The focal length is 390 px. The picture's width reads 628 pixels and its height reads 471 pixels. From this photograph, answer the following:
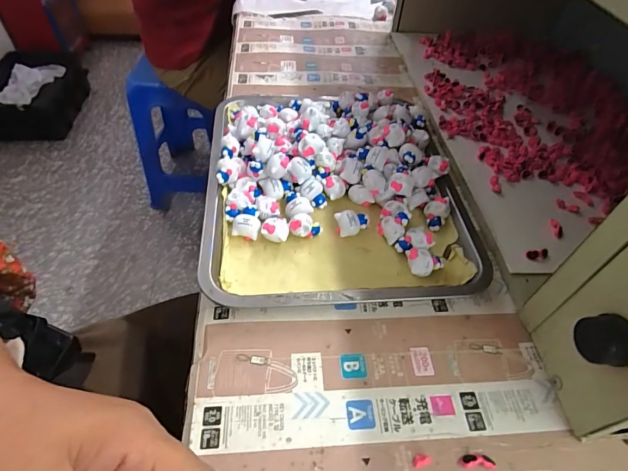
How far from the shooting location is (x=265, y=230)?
14.29 inches

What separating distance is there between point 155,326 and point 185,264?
2.668 feet

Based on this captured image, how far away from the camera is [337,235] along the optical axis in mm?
385

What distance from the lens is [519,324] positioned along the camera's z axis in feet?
1.111

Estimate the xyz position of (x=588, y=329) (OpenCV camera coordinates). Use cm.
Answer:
(17.5, 6.0, 24.6)

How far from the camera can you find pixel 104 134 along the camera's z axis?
5.656ft

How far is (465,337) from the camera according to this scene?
0.328 m

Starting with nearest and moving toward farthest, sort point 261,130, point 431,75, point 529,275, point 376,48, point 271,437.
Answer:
point 271,437 < point 529,275 < point 261,130 < point 431,75 < point 376,48

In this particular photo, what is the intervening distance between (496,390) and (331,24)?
2.272 feet

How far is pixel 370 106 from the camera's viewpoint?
1.626 feet

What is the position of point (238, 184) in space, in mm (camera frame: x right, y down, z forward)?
(-79, -53, 403)

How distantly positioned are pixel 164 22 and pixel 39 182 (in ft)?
2.828

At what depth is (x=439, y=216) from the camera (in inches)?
15.56

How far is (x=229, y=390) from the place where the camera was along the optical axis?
28.9 cm

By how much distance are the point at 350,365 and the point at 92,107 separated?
2.038m

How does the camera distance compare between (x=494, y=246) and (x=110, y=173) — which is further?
(x=110, y=173)

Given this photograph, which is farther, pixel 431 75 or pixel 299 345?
pixel 431 75

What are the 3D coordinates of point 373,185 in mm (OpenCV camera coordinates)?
(61, -51, 394)

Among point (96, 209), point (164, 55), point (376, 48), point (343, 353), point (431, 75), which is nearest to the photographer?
point (343, 353)

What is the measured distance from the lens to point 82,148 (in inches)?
64.40

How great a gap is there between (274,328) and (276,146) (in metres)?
0.199

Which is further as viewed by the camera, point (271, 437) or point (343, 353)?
point (343, 353)

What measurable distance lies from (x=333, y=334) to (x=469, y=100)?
41.3cm
